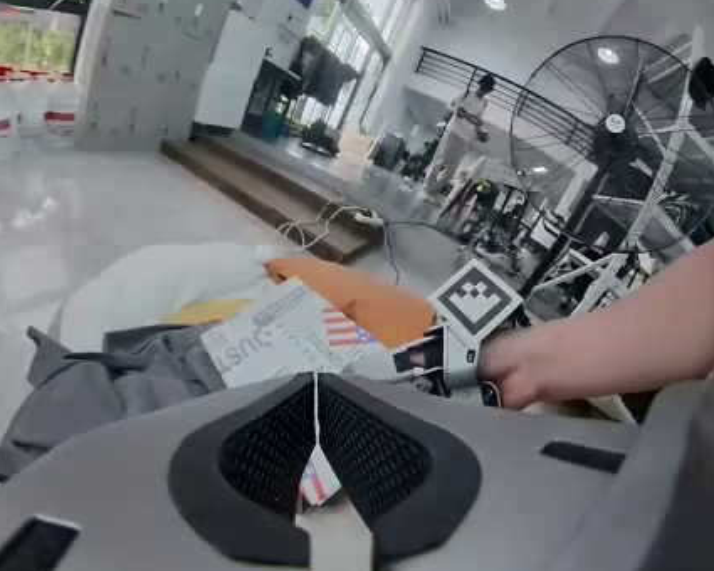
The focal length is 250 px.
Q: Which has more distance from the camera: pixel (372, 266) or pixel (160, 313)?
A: Pixel (372, 266)
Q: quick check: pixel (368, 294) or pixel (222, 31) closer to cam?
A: Pixel (368, 294)
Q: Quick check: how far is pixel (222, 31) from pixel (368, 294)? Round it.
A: Around 241 cm
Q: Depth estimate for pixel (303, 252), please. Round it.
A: Around 128 cm
